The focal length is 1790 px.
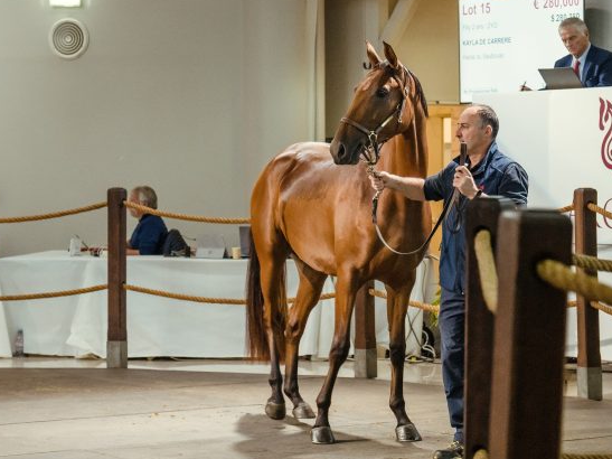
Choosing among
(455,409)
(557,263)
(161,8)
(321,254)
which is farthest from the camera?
(161,8)

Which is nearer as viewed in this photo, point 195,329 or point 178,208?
point 195,329

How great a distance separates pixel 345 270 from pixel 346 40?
1186 cm

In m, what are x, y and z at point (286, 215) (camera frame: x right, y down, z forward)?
(-0.10, -0.07, 9.24)

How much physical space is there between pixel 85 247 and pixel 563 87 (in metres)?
4.78

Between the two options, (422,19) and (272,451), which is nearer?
(272,451)

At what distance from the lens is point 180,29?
61.7 ft

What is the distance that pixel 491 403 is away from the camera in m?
2.82

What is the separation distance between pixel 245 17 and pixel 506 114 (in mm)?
7957

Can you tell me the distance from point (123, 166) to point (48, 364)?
647 cm

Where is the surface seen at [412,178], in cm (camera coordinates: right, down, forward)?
(46, -22, 768)

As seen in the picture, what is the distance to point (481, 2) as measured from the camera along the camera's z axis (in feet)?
53.8

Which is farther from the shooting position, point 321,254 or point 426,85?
point 426,85

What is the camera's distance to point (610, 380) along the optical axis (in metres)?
11.4

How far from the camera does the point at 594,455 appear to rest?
134 inches

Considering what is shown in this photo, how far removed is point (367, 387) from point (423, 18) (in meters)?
10.4

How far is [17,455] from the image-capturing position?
297 inches

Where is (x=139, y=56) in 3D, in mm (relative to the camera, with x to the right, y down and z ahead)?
(-1752, -1816, 18802)

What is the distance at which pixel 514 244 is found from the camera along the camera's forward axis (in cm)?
269

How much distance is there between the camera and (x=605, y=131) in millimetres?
10564

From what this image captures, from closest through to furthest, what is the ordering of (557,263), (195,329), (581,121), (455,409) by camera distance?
(557,263)
(455,409)
(581,121)
(195,329)

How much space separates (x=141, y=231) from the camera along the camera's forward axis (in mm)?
13689

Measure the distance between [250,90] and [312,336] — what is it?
6.25m
